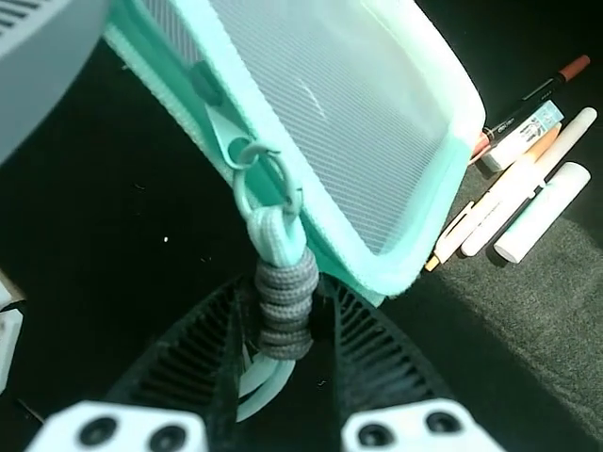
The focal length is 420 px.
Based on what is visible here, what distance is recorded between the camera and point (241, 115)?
0.470ft

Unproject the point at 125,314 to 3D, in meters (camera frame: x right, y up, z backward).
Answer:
(-0.124, -0.059, -0.285)

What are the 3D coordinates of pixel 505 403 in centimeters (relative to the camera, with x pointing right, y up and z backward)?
(14.4, -13.2, -31.9)

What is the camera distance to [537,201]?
309mm

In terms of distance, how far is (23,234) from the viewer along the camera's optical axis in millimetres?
276

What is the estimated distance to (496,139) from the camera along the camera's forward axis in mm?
309

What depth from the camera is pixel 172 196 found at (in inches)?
11.34

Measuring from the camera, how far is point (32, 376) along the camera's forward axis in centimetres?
27.7

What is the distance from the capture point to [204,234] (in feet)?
0.956

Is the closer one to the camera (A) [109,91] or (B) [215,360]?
(B) [215,360]

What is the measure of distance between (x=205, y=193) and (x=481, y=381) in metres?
0.243

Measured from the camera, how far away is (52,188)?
27.8 cm

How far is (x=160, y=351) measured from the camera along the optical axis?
0.093 metres

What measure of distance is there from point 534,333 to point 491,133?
0.154m

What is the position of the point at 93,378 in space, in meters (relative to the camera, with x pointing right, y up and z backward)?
(-0.144, -0.100, -0.282)

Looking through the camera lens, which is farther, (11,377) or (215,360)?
(11,377)

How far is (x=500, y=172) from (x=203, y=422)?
294 mm

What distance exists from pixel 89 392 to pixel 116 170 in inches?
5.81

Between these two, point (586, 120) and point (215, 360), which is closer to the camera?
point (215, 360)

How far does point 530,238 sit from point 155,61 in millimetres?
274

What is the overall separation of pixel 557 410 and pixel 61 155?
1.309 ft
